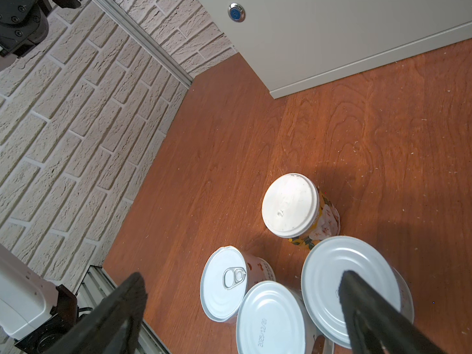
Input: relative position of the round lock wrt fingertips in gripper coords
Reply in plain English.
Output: Looks like 0 inches to the left, 5 inches up and 12 inches forward.
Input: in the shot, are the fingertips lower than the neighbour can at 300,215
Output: Yes.
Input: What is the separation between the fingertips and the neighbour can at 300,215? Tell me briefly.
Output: 5 inches from the fingertips.
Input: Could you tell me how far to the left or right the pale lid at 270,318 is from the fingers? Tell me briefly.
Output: Probably 1 inch to the right.
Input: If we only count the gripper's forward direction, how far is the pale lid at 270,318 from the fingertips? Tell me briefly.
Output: Around 2 inches forward.
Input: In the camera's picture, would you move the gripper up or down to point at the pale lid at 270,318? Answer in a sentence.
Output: Move down in the image.
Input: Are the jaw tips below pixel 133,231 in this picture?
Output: Yes.
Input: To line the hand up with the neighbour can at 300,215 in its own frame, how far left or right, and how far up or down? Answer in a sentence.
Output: The alignment correction needed for the neighbour can at 300,215 in the gripper's frame is 2 inches to the right and 2 inches down.
